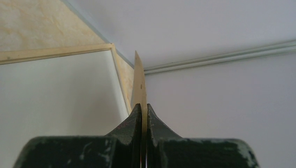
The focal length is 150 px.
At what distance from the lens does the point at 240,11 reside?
42.0 centimetres

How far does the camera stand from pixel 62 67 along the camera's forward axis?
15.14 inches

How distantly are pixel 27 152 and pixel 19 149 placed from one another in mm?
357

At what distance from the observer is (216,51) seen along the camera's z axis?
1.919ft

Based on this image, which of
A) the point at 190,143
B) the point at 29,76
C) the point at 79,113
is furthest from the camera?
the point at 79,113

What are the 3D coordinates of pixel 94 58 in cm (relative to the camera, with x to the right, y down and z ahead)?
(-17.4, -8.7, 48.9)

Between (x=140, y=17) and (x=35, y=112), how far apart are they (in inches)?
14.74

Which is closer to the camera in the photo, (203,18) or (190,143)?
(190,143)

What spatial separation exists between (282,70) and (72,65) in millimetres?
666

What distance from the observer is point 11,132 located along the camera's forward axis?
279mm

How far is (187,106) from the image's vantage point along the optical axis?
1.953 ft

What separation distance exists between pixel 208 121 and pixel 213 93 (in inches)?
4.36

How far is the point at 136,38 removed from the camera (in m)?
0.554

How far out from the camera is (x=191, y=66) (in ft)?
2.136

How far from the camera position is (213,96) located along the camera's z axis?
0.566 meters

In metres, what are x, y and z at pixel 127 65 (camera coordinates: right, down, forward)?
(-0.091, -0.086, 0.659)

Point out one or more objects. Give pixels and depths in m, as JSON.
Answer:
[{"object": "plain white sheet", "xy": [63, 101], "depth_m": 0.377}]

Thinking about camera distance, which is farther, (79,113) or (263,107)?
(263,107)
